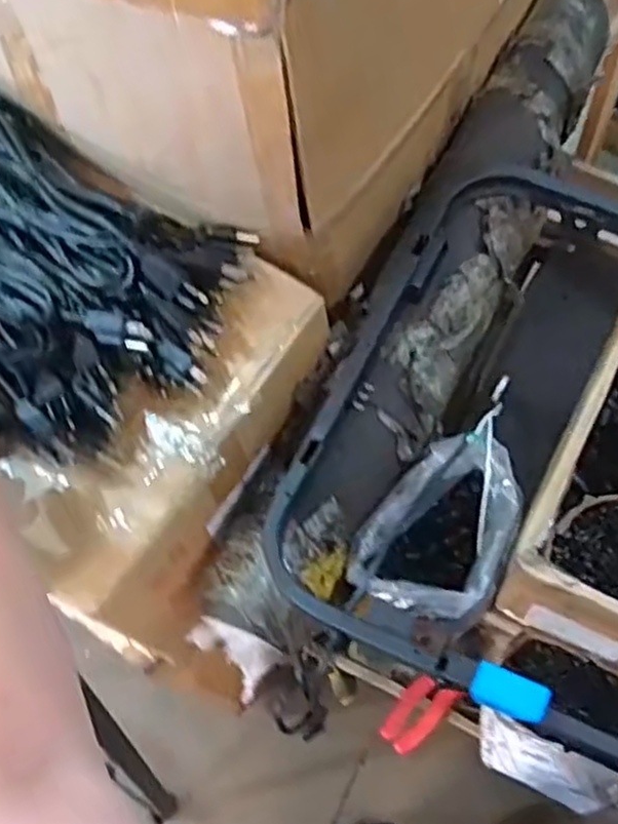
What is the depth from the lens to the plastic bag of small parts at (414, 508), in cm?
79.0
